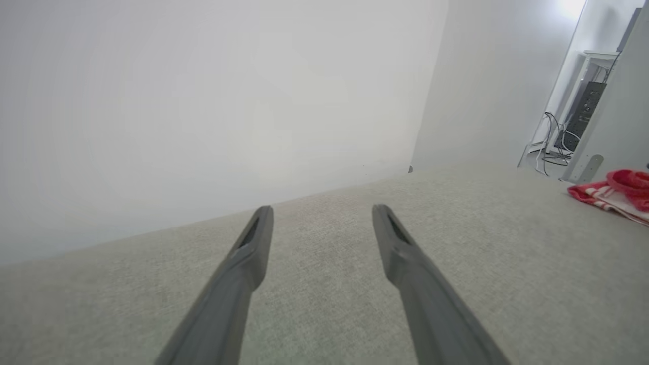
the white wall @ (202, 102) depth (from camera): 338 mm
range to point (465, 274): 194 mm
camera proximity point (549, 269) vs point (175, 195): Point (549, 269)
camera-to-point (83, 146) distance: 281 mm
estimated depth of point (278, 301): 169 mm
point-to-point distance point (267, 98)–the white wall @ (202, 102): 94 mm
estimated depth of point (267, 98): 388 mm
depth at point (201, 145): 357 mm
